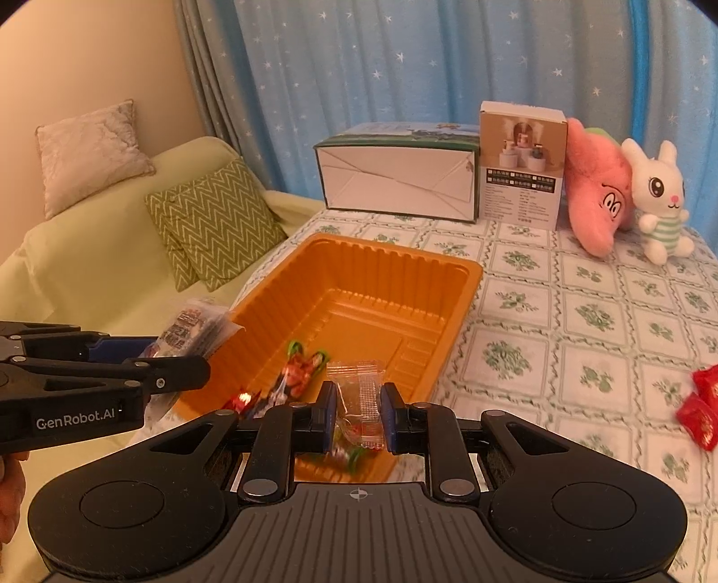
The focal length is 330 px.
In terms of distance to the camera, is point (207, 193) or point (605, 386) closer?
point (605, 386)

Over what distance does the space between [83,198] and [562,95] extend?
4.729 feet

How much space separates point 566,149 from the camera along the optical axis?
0.384 m

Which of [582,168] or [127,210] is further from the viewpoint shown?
[127,210]

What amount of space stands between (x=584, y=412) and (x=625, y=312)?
165mm

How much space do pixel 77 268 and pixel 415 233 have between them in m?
1.111

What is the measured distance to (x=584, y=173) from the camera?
39.7cm

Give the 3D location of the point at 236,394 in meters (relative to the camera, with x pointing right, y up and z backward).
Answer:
(-0.115, -0.080, -0.299)

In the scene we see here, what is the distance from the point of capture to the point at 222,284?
1081 mm

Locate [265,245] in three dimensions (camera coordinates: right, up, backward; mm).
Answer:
(-333, 236, -1171)

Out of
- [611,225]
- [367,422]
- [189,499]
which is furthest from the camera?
[611,225]

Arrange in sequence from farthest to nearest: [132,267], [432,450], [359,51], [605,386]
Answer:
1. [132,267]
2. [359,51]
3. [605,386]
4. [432,450]

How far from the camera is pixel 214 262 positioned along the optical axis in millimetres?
1063

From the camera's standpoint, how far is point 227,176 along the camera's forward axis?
108.0 cm

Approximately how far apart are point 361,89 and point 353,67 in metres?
0.074

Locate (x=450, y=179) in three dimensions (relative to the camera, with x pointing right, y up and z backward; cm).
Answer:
(14.1, 19.9, -47.1)

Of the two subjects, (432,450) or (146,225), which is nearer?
(432,450)

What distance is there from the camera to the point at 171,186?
1.021m

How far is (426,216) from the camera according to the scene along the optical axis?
1.746 ft

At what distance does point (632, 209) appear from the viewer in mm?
386

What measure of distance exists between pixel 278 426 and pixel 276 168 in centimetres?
138.5

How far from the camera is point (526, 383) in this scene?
0.942 ft

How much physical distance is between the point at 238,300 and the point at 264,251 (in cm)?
77.1
